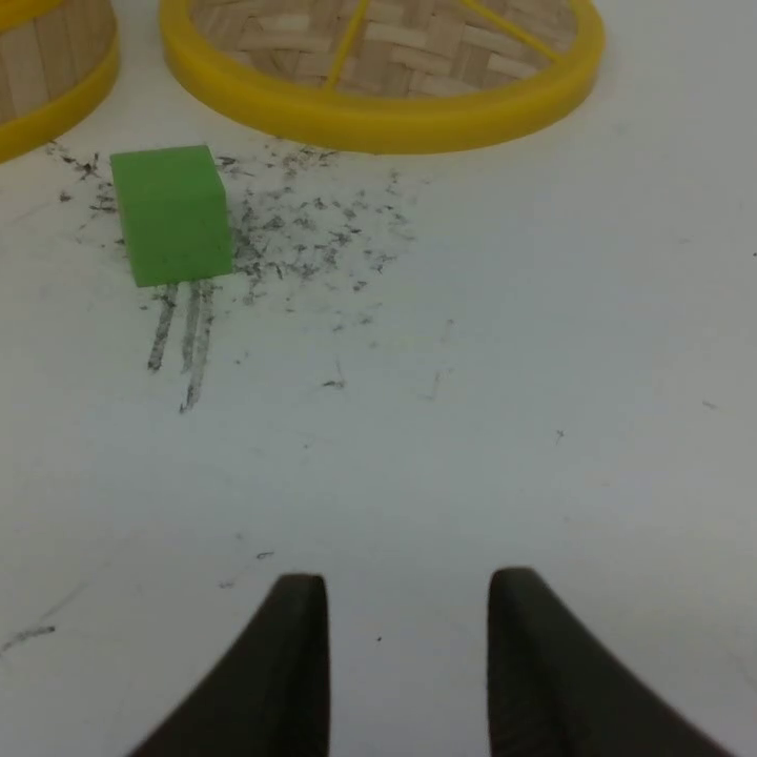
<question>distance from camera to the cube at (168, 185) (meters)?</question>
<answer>Around 0.326 m</answer>
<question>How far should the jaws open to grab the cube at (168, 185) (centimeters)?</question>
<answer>Around 3.6 cm</answer>
